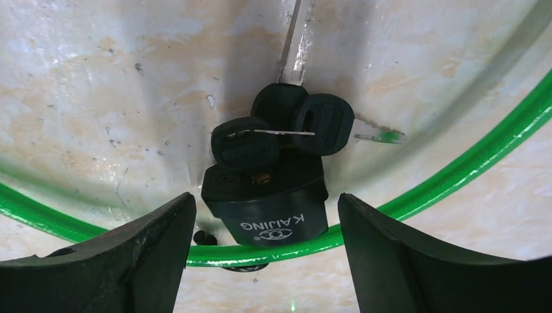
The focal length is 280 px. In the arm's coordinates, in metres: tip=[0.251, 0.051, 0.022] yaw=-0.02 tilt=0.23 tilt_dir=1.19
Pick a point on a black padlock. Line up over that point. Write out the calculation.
Black padlock: pixel (267, 203)
Where the gripper would land: (268, 197)
Offset right in the picture: about -0.002 m
Offset up in the picture: about 0.015 m (measured in the arm's xy plane; from this camera angle, the point appears below the landing spot)
Picture right, in the arm's axes = (cos(yaw), sin(yaw)) = (cos(-0.02), sin(-0.02)) = (1.000, -0.020)
Picture up, in the arm's axes = (-sin(yaw), cos(yaw)) = (0.020, 1.000)
Move = offset right * picture right + offset up * picture up = -0.002 * (1.000, -0.020) + 0.015 * (0.020, 1.000) = (-0.002, 0.015) m
New position = tip + move = (0.251, 0.051) + (-0.002, 0.015) = (0.249, 0.066) m
Length of the move = sqrt((-0.002)^2 + 0.015^2) = 0.015 m
Lined up already (within 0.02 m)? 0.015 < 0.02, so yes
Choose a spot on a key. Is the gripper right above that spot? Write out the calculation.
Key: pixel (244, 148)
Where the gripper would land: (268, 197)
Offset right in the picture: about -0.011 m
Offset up in the picture: about 0.041 m
Picture right, in the arm's axes = (cos(yaw), sin(yaw)) = (cos(-0.02), sin(-0.02)) = (1.000, -0.020)
Picture up, in the arm's axes = (-sin(yaw), cos(yaw)) = (0.020, 1.000)
Move = offset right * picture right + offset up * picture up = -0.011 * (1.000, -0.020) + 0.041 * (0.020, 1.000) = (-0.010, 0.041) m
New position = tip + move = (0.251, 0.051) + (-0.010, 0.041) = (0.241, 0.092) m
Length of the move = sqrt((-0.010)^2 + 0.041^2) = 0.042 m
Lined up (within 0.02 m)? 0.042 >= 0.02, so no
